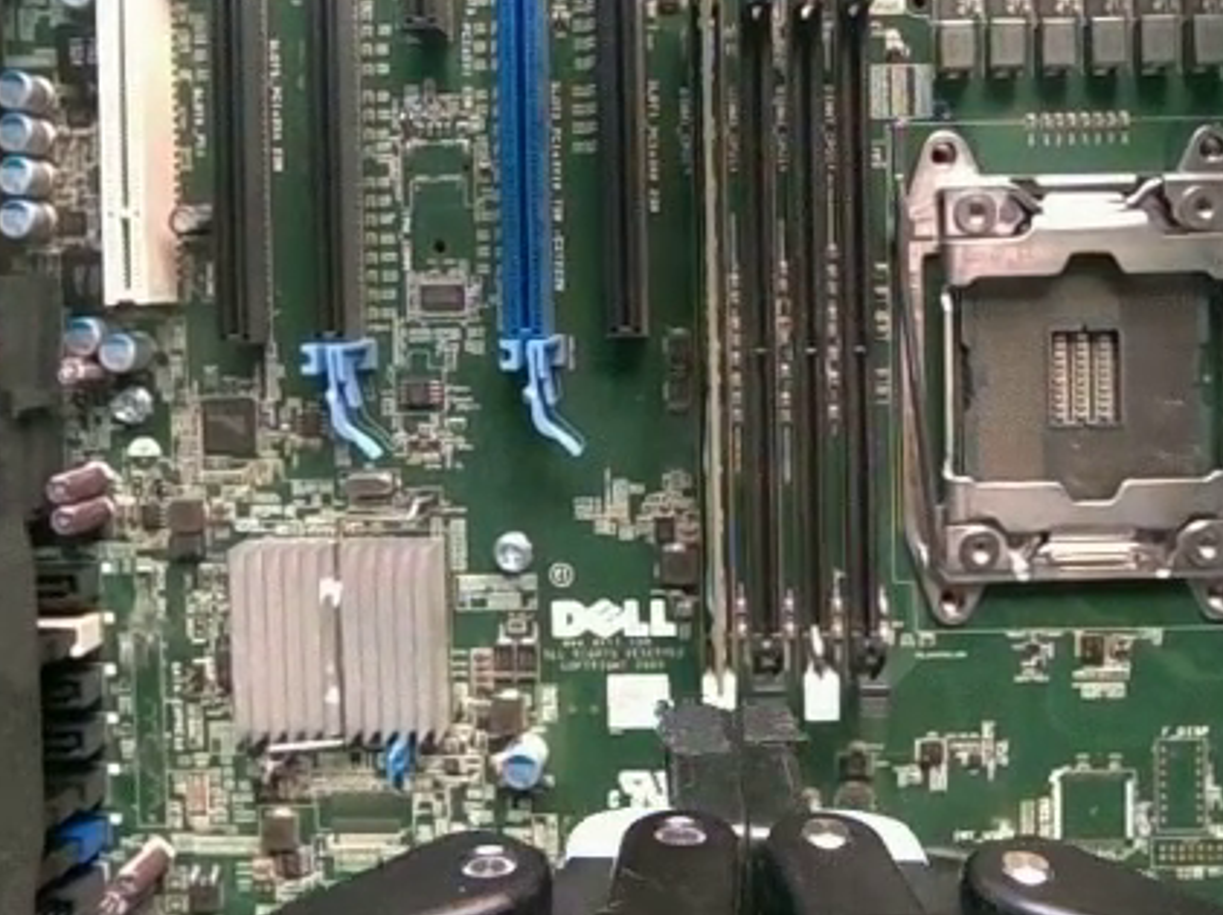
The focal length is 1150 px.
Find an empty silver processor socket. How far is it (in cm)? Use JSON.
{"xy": [1079, 370], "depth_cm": 24.3}
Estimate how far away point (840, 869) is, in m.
0.101
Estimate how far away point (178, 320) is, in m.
0.252
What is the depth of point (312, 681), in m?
0.241
